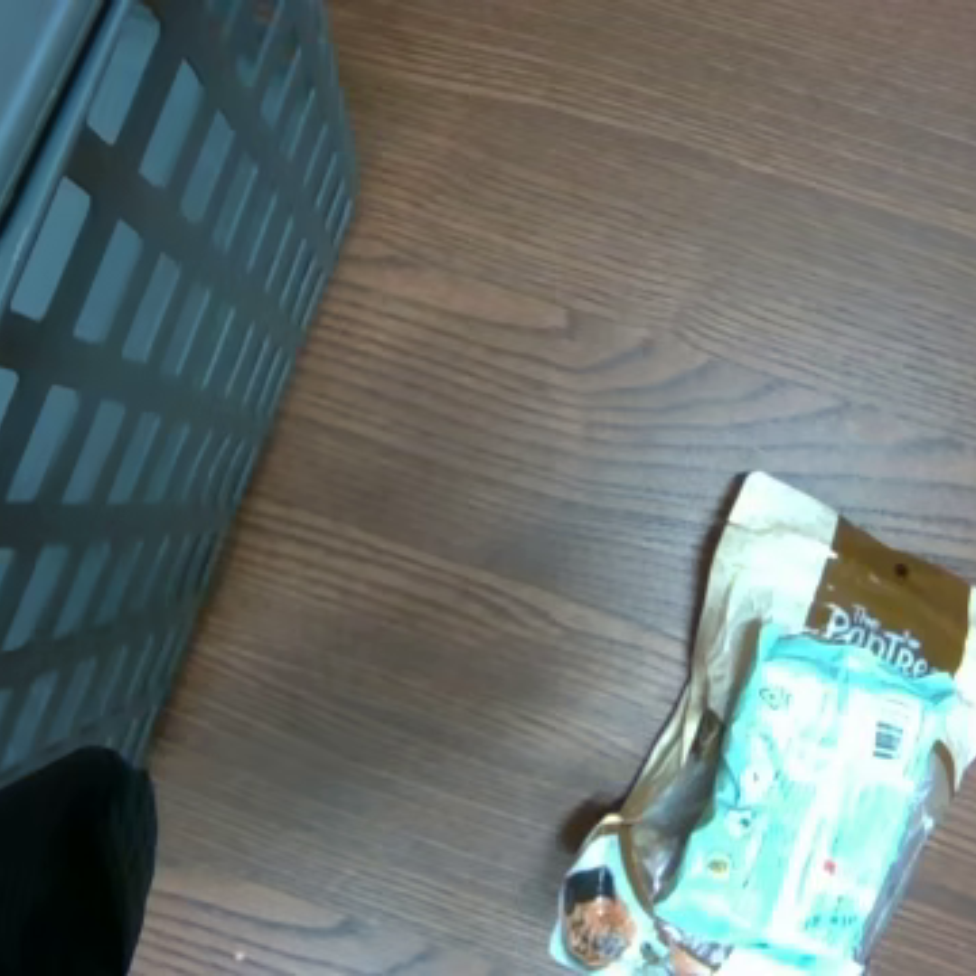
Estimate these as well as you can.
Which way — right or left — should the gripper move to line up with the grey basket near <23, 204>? Left
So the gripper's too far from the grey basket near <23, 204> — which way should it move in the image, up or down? Up
